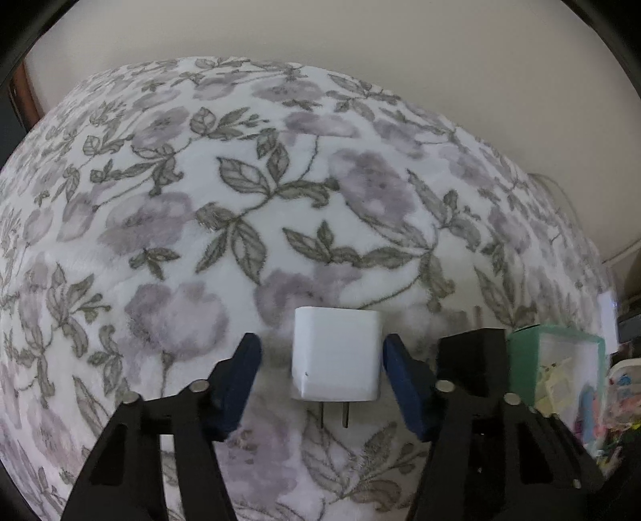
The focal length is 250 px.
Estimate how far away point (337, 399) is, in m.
0.093
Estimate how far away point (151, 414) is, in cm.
5.6
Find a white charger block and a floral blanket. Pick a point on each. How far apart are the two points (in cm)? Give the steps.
White charger block: pixel (337, 344), depth ≈ 10.0 cm
Floral blanket: pixel (188, 201), depth ≈ 13.9 cm
Gap in the image plane ≈ 12.1 cm
Depth gap = 13.9 - 10.0 = 3.9 cm
Straight-line distance = √(gap in the image plane² + depth gap²) = √(12.1² + 3.9²) = 12.7 cm
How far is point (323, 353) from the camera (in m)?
0.098
